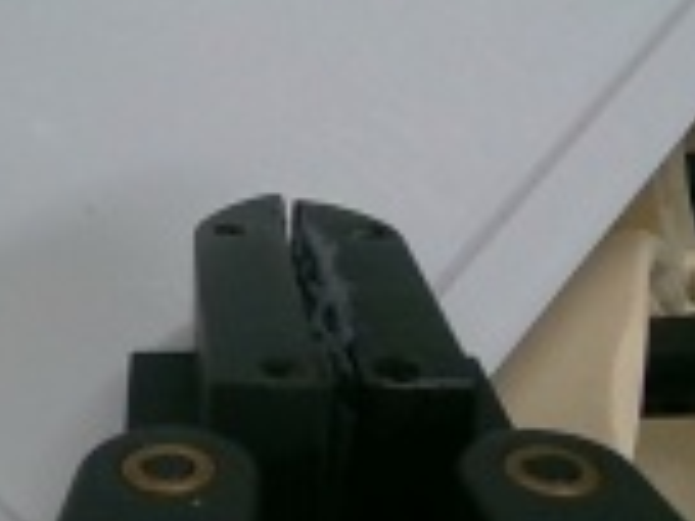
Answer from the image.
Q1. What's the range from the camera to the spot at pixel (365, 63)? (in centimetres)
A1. 12.8

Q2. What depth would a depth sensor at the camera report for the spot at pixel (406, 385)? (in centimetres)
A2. 7.8

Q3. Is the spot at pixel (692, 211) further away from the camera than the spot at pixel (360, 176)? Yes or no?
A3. yes

